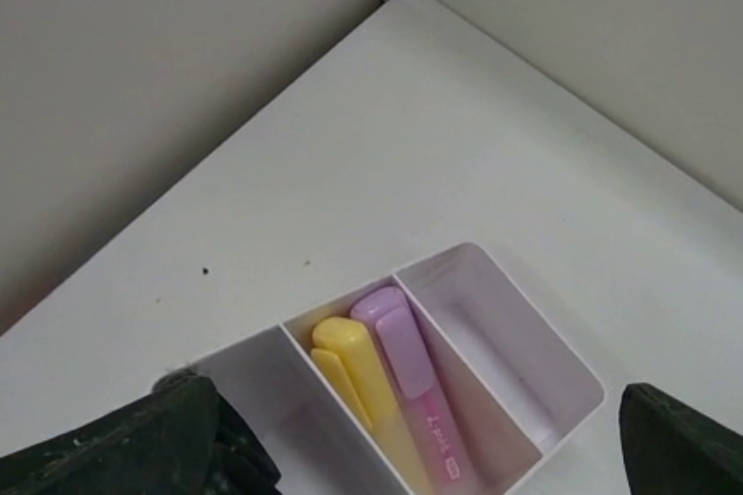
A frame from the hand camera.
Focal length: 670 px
Side of the gripper the yellow highlighter located at column 345, row 357 is on (as seen in the image): left
Moving the white organiser located at column 520, row 388 over to the yellow highlighter located at column 345, row 357 requires a horizontal shift in the frame to the left.
